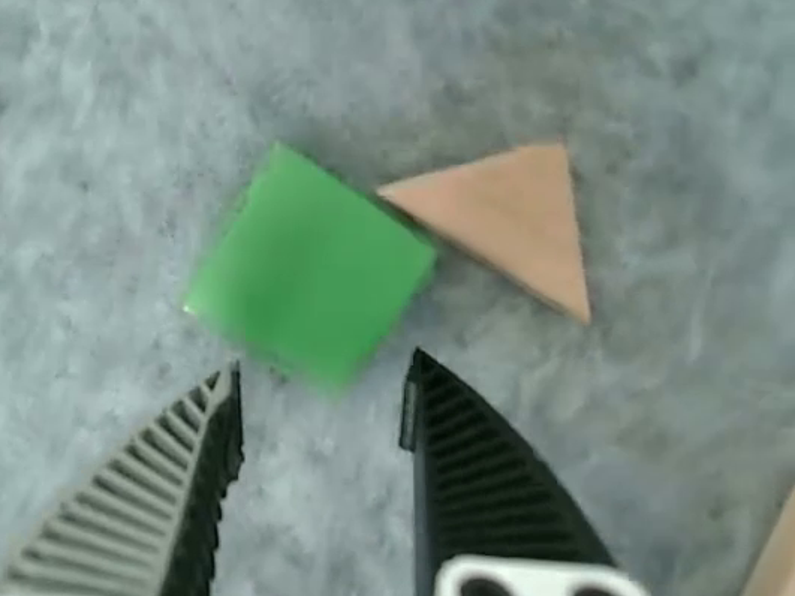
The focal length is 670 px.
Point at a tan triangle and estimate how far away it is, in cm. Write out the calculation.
Position in the image: (502, 207)
Edge pixels: (482, 258), (554, 144)
Size in the image = sqrt((554 - 482)^2 + (258 - 144)^2) = 135 px
Actual size ≈ 2.3 cm
Depth = focal length * actual size / size in the image = 670 * 2.3 / 135 = 11.4 cm
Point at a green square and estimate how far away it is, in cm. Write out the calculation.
Position in the image: (312, 271)
Edge pixels: (230, 223), (388, 328)
Size in the image = sqrt((388 - 230)^2 + (328 - 223)^2) = 190 px
Actual size ≈ 3.5 cm
Depth = focal length * actual size / size in the image = 670 * 3.5 / 190 = 12.3 cm
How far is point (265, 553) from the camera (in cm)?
14.8
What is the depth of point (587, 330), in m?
0.137
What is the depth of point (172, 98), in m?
0.125
